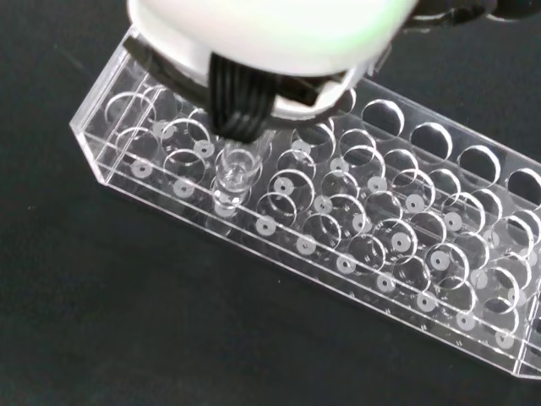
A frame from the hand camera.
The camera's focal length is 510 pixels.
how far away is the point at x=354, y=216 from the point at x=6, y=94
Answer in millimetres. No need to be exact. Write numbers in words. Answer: One hundred ninety-three millimetres
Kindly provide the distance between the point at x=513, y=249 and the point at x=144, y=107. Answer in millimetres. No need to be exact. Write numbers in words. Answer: Two hundred fourteen millimetres
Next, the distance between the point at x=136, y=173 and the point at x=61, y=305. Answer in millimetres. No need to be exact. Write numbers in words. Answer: Seventy-three millimetres
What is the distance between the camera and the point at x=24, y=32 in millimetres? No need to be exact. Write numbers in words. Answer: Two hundred eighty millimetres
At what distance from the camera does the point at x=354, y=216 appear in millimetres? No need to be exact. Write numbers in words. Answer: Two hundred seventy-nine millimetres
